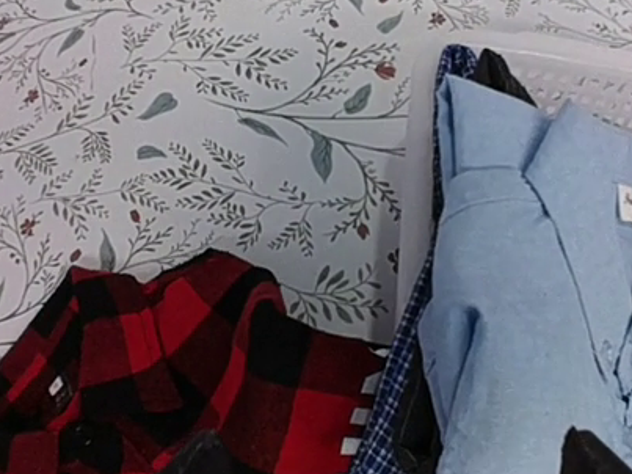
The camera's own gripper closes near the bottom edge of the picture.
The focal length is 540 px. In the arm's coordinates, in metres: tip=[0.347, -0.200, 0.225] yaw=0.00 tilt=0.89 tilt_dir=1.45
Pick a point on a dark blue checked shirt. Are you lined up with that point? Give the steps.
Dark blue checked shirt: pixel (392, 399)
Going straight down, the gripper lands at: (358, 442)
Gap right in the image ≈ 0.012 m
Gap up in the image ≈ 0.017 m
Image right, in the arm's axes = (cos(yaw), sin(yaw)) = (cos(0.00), sin(0.00)) = (1.000, 0.000)
Image up, in the arm's axes = (-sin(yaw), cos(yaw)) = (0.000, 1.000)
Move = gap right × image right + gap up × image up = 0.012 × (1.000, 0.000) + 0.017 × (0.000, 1.000) = (0.012, 0.017) m
Target = tip + move = (0.347, -0.200) + (0.012, 0.017) = (0.359, -0.183) m
Distance to move = √(0.012² + 0.017²) = 0.021 m
Lined up (within 0.02 m)? 0.021 ≥ 0.02, so no
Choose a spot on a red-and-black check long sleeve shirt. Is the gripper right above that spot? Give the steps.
Red-and-black check long sleeve shirt: pixel (162, 371)
Going straight down, the gripper lands at: (358, 442)
Gap right in the image ≈ -0.099 m
Gap up in the image ≈ 0.029 m
Image right, in the arm's axes = (cos(yaw), sin(yaw)) = (cos(0.00), sin(0.00)) = (1.000, 0.000)
Image up, in the arm's axes = (-sin(yaw), cos(yaw)) = (0.000, 1.000)
Move = gap right × image right + gap up × image up = -0.099 × (1.000, 0.000) + 0.029 × (0.000, 1.000) = (-0.099, 0.029) m
Target = tip + move = (0.347, -0.200) + (-0.099, 0.029) = (0.248, -0.171) m
Distance to move = √((-0.099)² + 0.029²) = 0.103 m
Lined up (within 0.02 m)? 0.103 ≥ 0.02, so no
